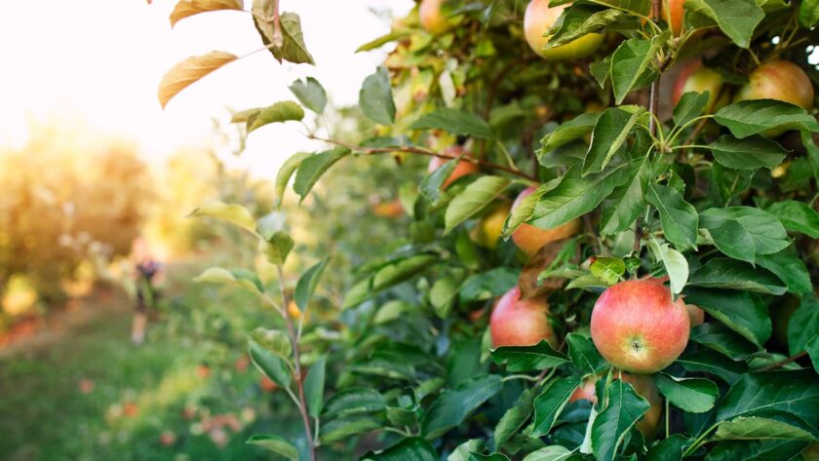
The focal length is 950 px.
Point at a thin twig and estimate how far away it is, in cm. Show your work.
Location: (426, 154)
Edges: (307, 136), (535, 179)
Span in pixels = √((535 - 307)² + (179 - 136)²) = 232 px
Actual span ≈ 21.4 cm
Depth = focal length × actual span / span in pixels = 950 × 21.4 / 232 = 87.6 cm
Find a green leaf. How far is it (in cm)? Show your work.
Location: (575, 196)
Edges: (528, 222), (626, 168)
Span in pixels = √((626 - 528)² + (222 - 168)²) = 112 px
Actual span ≈ 8.1 cm
Depth = focal length × actual span / span in pixels = 950 × 8.1 / 112 = 68.7 cm
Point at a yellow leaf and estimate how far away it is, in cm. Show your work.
Location: (190, 73)
Edges: (158, 94), (229, 53)
Span in pixels = √((229 - 158)² + (94 - 53)²) = 82 px
Actual span ≈ 6.8 cm
Depth = focal length × actual span / span in pixels = 950 × 6.8 / 82 = 78.8 cm
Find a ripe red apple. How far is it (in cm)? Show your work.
Location: (640, 326)
Edges: (592, 310), (687, 342)
Span in pixels = √((687 - 592)² + (342 - 310)²) = 100 px
Actual span ≈ 7.4 cm
Depth = focal length × actual span / span in pixels = 950 × 7.4 / 100 = 70.3 cm
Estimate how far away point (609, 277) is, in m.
0.704
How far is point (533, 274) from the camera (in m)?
0.828
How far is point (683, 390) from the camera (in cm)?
70.8
